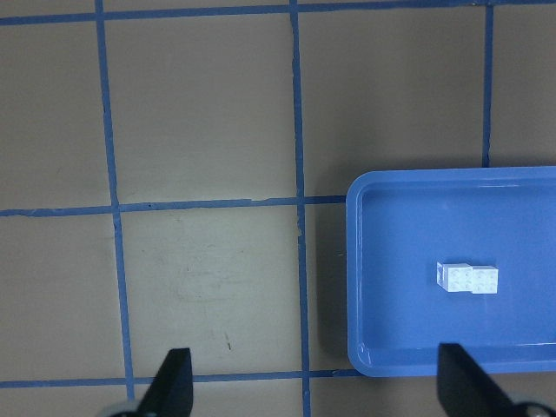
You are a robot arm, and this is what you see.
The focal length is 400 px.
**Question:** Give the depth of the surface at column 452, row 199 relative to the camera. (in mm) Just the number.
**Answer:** 525

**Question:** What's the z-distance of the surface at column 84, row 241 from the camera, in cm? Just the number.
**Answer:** 53.0

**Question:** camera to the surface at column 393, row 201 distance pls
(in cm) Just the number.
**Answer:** 52.5

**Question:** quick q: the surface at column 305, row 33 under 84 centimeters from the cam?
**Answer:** yes

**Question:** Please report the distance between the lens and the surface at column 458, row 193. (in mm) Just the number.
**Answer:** 524

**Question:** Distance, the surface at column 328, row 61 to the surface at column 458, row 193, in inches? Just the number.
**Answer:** 9.4

